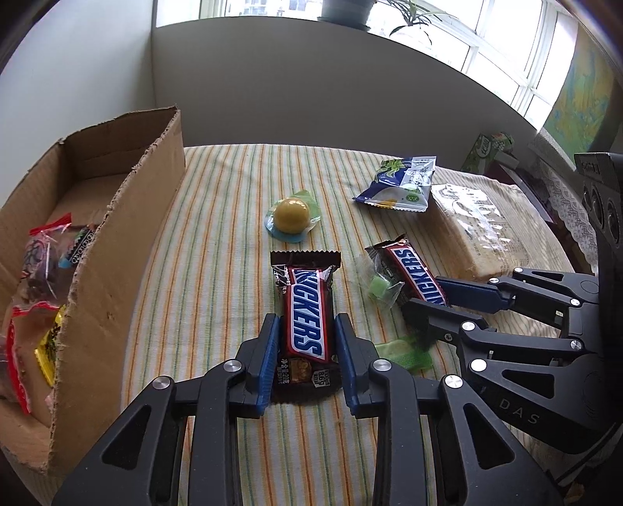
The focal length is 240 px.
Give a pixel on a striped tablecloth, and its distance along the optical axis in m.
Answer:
(233, 217), 0.170 m

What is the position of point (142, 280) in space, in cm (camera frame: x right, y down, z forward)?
(-10.5, 1.4, 12.7)

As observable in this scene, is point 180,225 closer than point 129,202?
No

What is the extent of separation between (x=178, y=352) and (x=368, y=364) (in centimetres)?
9.5

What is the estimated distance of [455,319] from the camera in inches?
4.20

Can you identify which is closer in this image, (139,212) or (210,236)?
(139,212)

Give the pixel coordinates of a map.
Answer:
(580, 101)

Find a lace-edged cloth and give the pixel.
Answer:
(572, 217)

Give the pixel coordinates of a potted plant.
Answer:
(346, 12)

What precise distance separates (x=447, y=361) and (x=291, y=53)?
0.668m

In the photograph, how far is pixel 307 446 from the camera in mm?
89

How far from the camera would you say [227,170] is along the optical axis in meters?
0.202

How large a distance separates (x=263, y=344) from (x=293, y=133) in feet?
2.197

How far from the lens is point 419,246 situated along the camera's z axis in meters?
0.186

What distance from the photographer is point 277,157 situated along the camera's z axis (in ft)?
0.747

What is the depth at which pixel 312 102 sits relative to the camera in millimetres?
559

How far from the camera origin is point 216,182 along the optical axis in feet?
0.627

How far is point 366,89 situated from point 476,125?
480 mm

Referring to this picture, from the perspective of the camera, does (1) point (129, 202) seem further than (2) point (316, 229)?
No

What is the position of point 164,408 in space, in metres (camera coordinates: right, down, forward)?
(-0.043, 0.045, 0.052)

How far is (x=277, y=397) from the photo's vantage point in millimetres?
103
